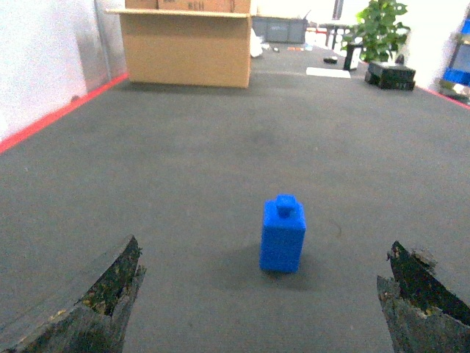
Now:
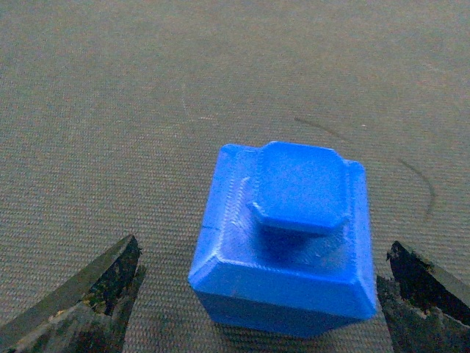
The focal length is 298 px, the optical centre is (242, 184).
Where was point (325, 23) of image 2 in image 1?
[291, 168]
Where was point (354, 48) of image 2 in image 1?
[305, 178]
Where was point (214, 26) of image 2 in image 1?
[239, 172]
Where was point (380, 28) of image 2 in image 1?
[317, 169]
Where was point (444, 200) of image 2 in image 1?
[344, 230]
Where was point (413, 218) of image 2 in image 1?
[333, 236]
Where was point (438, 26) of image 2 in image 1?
[344, 167]
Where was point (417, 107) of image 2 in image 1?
[334, 200]
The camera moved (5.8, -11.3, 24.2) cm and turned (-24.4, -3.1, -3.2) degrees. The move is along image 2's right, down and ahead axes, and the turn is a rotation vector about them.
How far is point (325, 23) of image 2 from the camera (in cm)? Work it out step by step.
Match in image 1: (291, 168)
Lens distortion: small
Without the rotation = (291, 168) rotated by (24.4, 3.1, 3.2) degrees = (320, 32)
Parallax in y = 32 - 23 = 9 px, too small to triangulate
Estimated depth ≈ 27.8 cm
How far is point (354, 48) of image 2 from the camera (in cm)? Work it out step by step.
Match in image 1: (305, 178)
Lens distortion: small
Without the rotation = (305, 178) rotated by (24.4, 3.1, 3.2) degrees = (334, 45)
Parallax in x = 334 - 354 = -20 px
Pixels from centre = 334 - 242 = 92 px
Depth = (focal length * move right - pixels from centre * move ahead) / parallax = (298 * 5.8 - 92 * 24.2) / (-20) = (1728.4 - 2226.4) / (-20) = -498 / (-20) = 24.9 cm
